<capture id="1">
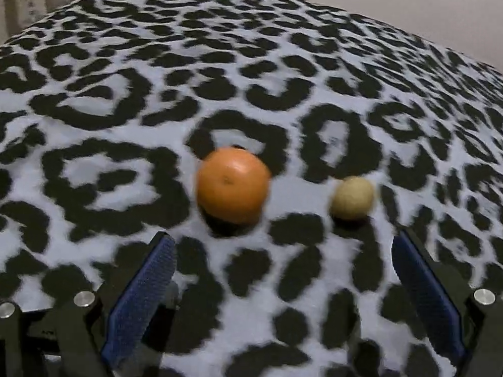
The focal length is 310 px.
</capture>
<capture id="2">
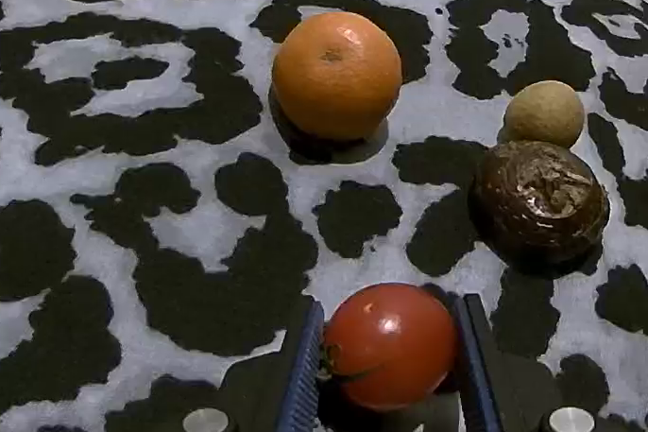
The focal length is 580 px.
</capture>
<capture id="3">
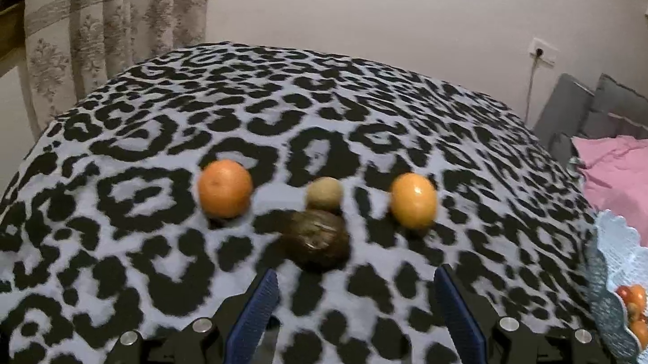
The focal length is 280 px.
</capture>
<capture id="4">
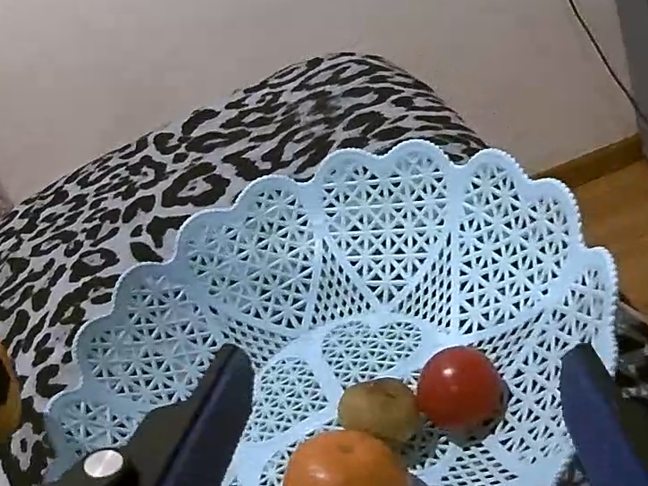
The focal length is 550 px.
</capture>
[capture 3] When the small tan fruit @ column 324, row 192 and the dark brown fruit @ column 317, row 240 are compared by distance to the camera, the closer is the dark brown fruit.
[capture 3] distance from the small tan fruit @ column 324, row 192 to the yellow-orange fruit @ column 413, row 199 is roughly 6.5 cm
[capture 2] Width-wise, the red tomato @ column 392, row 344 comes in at 2.7 cm.
